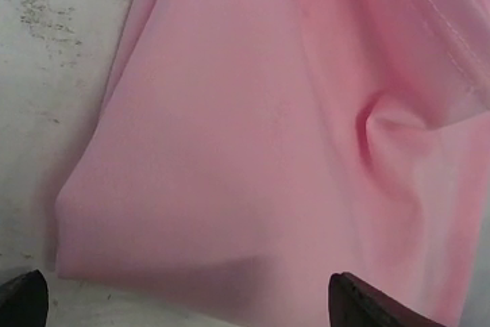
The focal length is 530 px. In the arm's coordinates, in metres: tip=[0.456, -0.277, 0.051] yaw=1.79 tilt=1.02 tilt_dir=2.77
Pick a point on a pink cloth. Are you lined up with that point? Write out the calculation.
Pink cloth: at (315, 68)
Spot straight below the gripper: (136, 270)
Error right in the picture ≈ 0.078 m
Error up in the picture ≈ 0.072 m
Picture right, in the arm's axes = (cos(yaw), sin(yaw)) = (cos(1.79), sin(1.79)) = (-0.217, 0.976)
Picture up, in the arm's axes = (-sin(yaw), cos(yaw)) = (-0.976, -0.217)
Move = error right * picture right + error up * picture up = 0.078 * (-0.217, 0.976) + 0.072 * (-0.976, -0.217) = (-0.087, 0.061) m
Target = tip + move = (0.456, -0.277) + (-0.087, 0.061) = (0.369, -0.216) m
Distance to move = sqrt((-0.087)^2 + 0.061^2) = 0.106 m
Lined up (within 0.02 m)? 0.106 >= 0.02, so no
